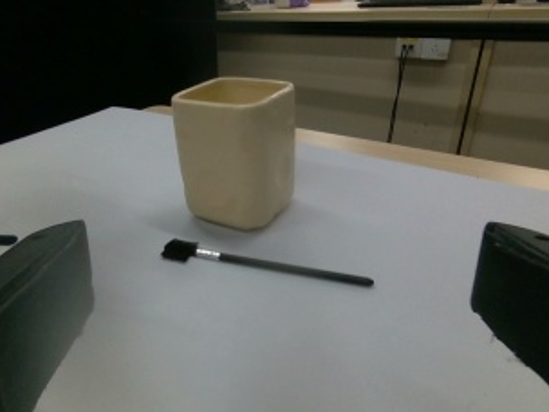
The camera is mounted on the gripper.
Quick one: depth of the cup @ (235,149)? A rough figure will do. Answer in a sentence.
The camera is 29 cm from the cup @ (235,149).
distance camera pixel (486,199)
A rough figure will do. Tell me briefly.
38 cm or so.
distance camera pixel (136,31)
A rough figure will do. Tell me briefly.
111 cm, roughly.
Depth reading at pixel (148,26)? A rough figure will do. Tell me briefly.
114 cm.
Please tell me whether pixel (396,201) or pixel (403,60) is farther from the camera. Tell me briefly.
pixel (403,60)
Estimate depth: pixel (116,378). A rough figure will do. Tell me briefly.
21 cm.
